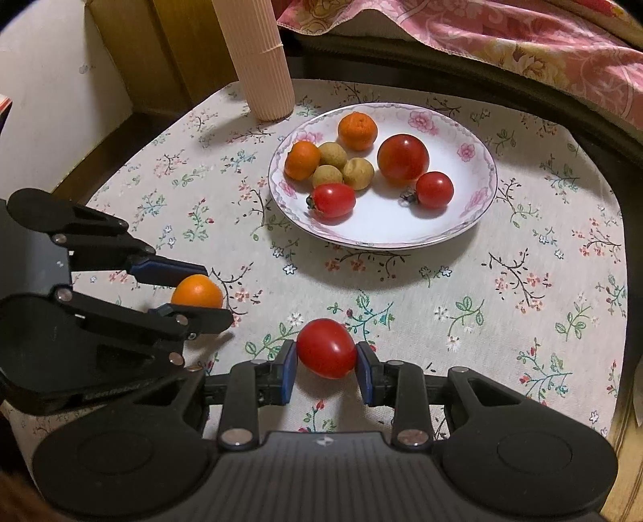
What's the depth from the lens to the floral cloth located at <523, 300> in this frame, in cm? 17.5 centimeters.
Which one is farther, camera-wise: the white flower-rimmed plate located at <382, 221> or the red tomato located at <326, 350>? The white flower-rimmed plate.
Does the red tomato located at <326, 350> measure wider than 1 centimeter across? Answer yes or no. Yes.
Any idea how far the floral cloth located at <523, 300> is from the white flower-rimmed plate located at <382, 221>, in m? 0.119 meters.
